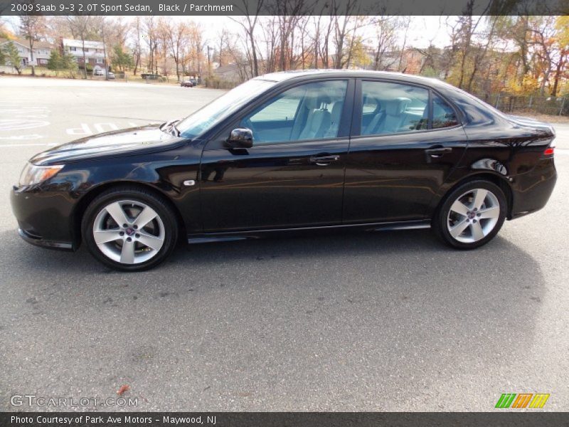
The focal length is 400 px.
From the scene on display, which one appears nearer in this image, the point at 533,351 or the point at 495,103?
the point at 533,351

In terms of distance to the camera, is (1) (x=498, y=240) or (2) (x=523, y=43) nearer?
(1) (x=498, y=240)

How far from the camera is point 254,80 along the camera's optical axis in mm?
4070

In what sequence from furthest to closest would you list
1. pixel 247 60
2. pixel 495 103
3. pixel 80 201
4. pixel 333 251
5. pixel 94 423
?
1. pixel 247 60
2. pixel 495 103
3. pixel 333 251
4. pixel 80 201
5. pixel 94 423

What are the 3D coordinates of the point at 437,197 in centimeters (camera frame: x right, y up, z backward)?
(144, 15, -371)

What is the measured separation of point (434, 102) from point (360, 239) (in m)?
1.50

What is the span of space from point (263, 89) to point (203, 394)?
2488 mm

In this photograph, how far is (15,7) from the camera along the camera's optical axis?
6756 centimetres

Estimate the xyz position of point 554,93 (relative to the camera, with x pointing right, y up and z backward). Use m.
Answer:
(21.30, 9.46, -31.23)

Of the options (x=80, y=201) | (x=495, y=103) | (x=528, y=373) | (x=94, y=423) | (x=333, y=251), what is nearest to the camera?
(x=94, y=423)

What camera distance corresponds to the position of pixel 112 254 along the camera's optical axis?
10.8 feet

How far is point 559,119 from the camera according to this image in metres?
23.7

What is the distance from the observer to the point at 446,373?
89.4 inches

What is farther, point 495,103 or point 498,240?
point 495,103

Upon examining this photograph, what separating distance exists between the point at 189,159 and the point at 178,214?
496 mm

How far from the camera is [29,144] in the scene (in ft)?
28.2

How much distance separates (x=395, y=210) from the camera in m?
3.68

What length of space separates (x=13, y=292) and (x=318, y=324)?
2276 mm

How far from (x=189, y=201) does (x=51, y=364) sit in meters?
1.49

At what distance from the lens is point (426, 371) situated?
2277 mm

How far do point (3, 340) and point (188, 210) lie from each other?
4.92 ft

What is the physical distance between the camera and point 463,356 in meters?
2.41

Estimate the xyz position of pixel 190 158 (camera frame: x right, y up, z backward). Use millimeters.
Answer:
(-757, 446, -3205)
